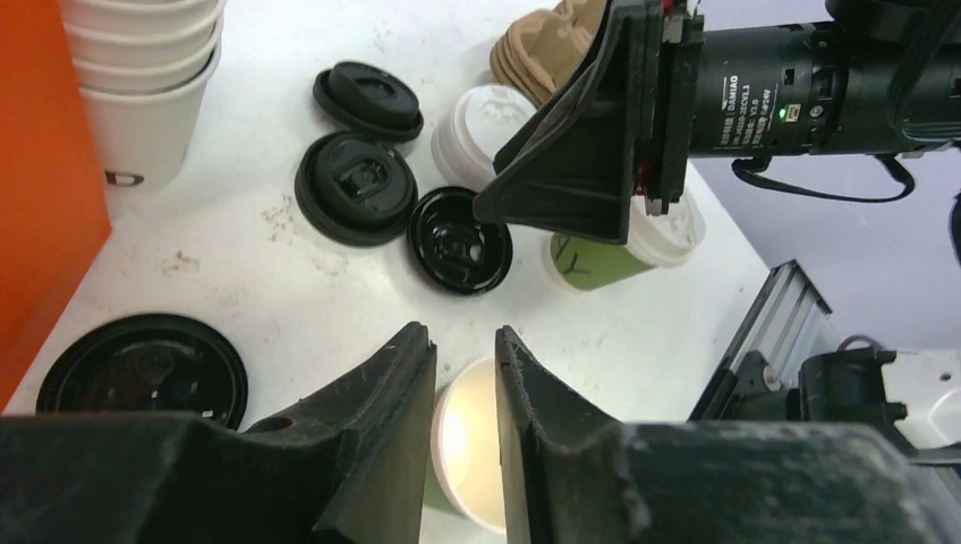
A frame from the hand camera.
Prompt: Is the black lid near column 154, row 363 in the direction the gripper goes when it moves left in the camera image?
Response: Yes

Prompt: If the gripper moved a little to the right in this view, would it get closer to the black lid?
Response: No

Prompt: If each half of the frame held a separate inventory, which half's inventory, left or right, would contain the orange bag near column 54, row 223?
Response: Left

